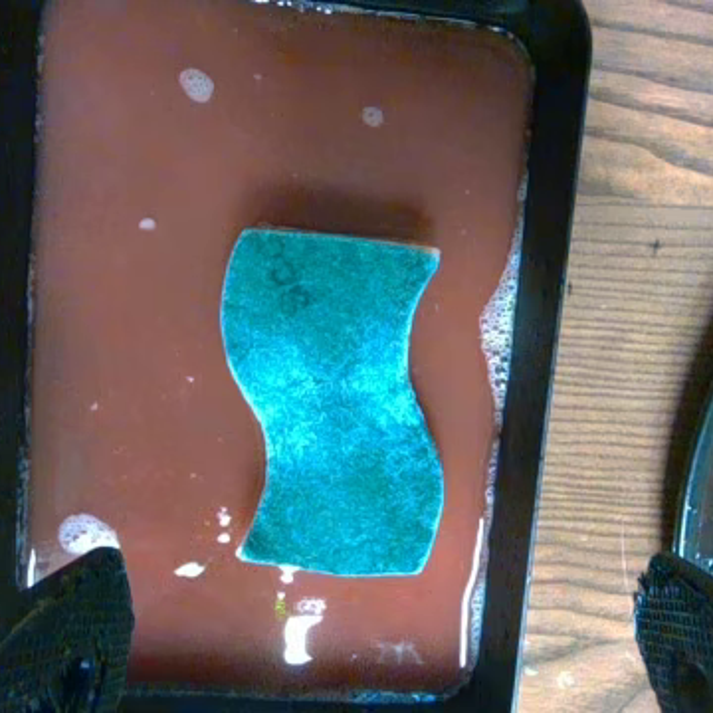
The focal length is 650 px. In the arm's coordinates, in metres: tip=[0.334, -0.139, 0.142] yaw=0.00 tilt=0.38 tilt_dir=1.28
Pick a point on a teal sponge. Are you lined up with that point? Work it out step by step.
Teal sponge: pixel (337, 405)
Going straight down, the gripper lands at: (340, 427)
Error right in the image: about -0.001 m
Error up in the image: about 0.008 m
Image right, in the arm's axes = (cos(yaw), sin(yaw)) = (cos(0.00), sin(0.00)) = (1.000, 0.000)
Image up, in the arm's axes = (-sin(yaw), cos(yaw)) = (0.000, 1.000)
Move = error right * image right + error up * image up = -0.001 * (1.000, 0.000) + 0.008 * (0.000, 1.000) = (-0.001, 0.008) m
New position = tip + move = (0.334, -0.139) + (-0.001, 0.008) = (0.333, -0.131) m
Distance to move = sqrt((-0.001)^2 + 0.008^2) = 0.008 m
Lined up (within 0.02 m)? 0.008 < 0.02, so yes
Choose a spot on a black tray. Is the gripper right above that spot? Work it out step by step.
Black tray: pixel (139, 377)
Going straight down, the gripper lands at: (340, 427)
Error right in the image: about -0.072 m
Error up in the image: about 0.014 m
Image right, in the arm's axes = (cos(yaw), sin(yaw)) = (cos(0.00), sin(0.00)) = (1.000, 0.000)
Image up, in the arm's axes = (-sin(yaw), cos(yaw)) = (0.000, 1.000)
Move = error right * image right + error up * image up = -0.072 * (1.000, 0.000) + 0.014 * (0.000, 1.000) = (-0.072, 0.014) m
New position = tip + move = (0.334, -0.139) + (-0.072, 0.014) = (0.262, -0.125) m
Distance to move = sqrt((-0.072)^2 + 0.014^2) = 0.073 m
Lined up (within 0.02 m)? 0.073 >= 0.02, so no
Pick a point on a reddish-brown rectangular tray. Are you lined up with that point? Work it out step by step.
Reddish-brown rectangular tray: pixel (123, 298)
Going straight down, the gripper lands at: (340, 427)
Error right in the image: about -0.076 m
Error up in the image: about 0.043 m
Image right, in the arm's axes = (cos(yaw), sin(yaw)) = (cos(0.00), sin(0.00)) = (1.000, 0.000)
Image up, in the arm's axes = (-sin(yaw), cos(yaw)) = (0.000, 1.000)
Move = error right * image right + error up * image up = -0.076 * (1.000, 0.000) + 0.043 * (0.000, 1.000) = (-0.076, 0.043) m
New position = tip + move = (0.334, -0.139) + (-0.076, 0.043) = (0.258, -0.096) m
Distance to move = sqrt((-0.076)^2 + 0.043^2) = 0.087 m
Lined up (within 0.02 m)? 0.087 >= 0.02, so no
